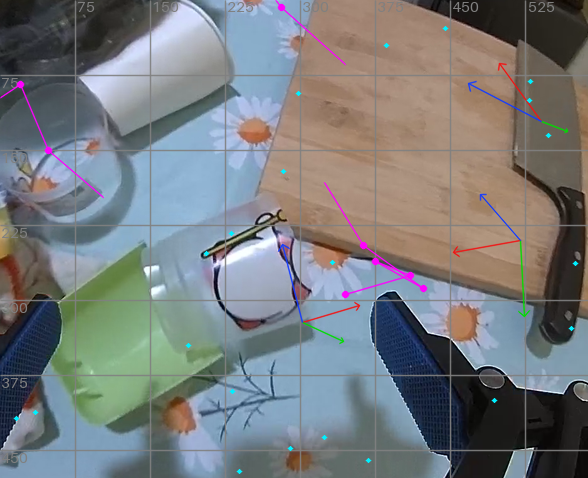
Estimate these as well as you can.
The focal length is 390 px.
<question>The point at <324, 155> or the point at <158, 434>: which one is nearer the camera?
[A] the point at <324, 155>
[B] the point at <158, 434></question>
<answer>B</answer>
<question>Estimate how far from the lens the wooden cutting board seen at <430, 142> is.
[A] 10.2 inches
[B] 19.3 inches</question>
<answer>A</answer>
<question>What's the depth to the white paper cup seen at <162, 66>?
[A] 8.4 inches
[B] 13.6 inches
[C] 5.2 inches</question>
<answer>A</answer>
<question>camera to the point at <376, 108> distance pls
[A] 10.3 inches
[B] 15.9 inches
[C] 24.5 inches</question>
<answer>A</answer>
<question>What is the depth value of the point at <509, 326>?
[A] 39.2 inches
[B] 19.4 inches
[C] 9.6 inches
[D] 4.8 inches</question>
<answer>C</answer>
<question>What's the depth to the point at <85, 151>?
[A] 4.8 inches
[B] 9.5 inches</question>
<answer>B</answer>
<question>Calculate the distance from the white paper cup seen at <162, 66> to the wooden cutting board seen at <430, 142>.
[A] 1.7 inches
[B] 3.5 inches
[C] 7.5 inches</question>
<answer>C</answer>
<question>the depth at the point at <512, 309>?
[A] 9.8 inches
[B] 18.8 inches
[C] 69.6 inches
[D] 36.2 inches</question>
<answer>A</answer>
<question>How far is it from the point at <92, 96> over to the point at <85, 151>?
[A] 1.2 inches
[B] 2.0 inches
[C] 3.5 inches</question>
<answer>B</answer>
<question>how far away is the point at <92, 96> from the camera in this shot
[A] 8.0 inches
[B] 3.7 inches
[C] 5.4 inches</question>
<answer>A</answer>
